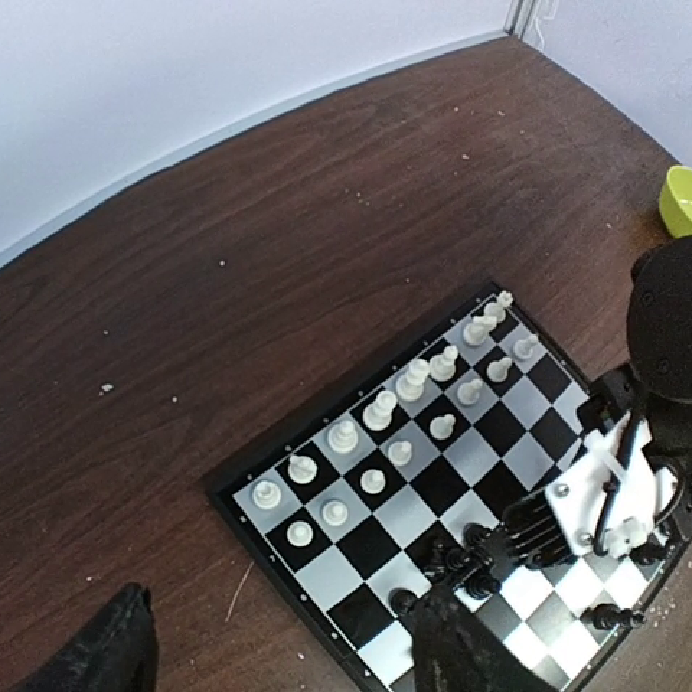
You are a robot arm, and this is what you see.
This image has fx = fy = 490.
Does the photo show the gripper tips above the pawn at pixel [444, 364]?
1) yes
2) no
2) no
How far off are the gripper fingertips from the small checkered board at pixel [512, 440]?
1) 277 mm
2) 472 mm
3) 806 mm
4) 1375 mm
1) 277 mm
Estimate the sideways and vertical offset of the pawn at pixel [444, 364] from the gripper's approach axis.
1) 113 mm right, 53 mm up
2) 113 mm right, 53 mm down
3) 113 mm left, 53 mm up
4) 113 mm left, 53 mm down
2) 113 mm right, 53 mm down
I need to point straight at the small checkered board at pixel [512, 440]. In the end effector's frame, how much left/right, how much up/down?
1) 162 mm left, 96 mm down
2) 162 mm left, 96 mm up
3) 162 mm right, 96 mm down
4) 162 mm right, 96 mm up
3) 162 mm right, 96 mm down
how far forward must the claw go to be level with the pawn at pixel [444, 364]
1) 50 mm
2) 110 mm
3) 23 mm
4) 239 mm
4) 239 mm
